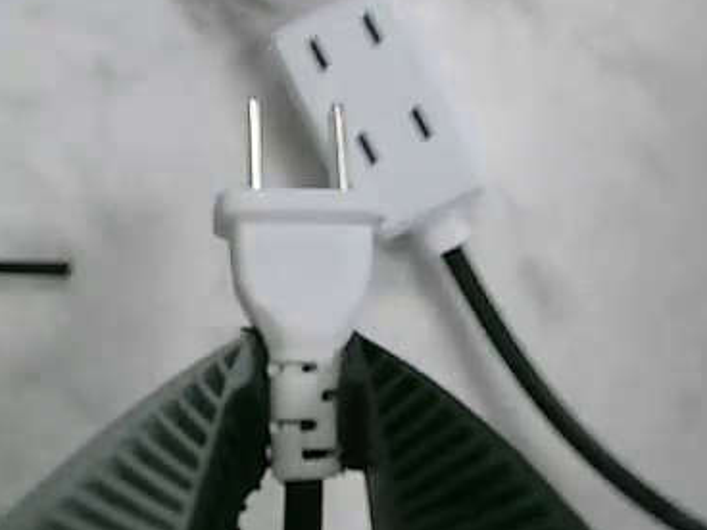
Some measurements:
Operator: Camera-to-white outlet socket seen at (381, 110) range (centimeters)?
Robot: 17.7 cm
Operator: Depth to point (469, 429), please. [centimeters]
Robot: 10.9 cm
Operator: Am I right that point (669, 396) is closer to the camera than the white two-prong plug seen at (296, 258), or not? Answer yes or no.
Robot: no
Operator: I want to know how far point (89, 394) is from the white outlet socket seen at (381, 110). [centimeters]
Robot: 9.1 cm
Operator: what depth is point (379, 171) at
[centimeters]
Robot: 17.8 cm
